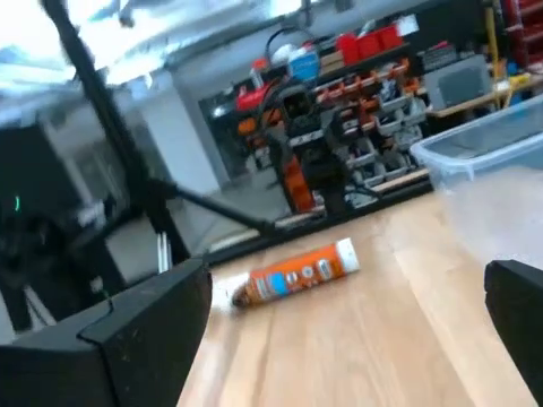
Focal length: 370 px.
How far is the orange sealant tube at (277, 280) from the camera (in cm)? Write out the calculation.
True size ≈ 19.1 cm
Edge pixels: (233, 296), (355, 253)
Size in the image = √((355 - 233)² + (296 - 253)²) = 129 px
Depth = focal length · true size / size in the image = 370 · 19.1 / 129 = 54.8 cm
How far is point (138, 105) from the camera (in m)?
4.484
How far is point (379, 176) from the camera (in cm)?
233.3
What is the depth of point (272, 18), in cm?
407.7
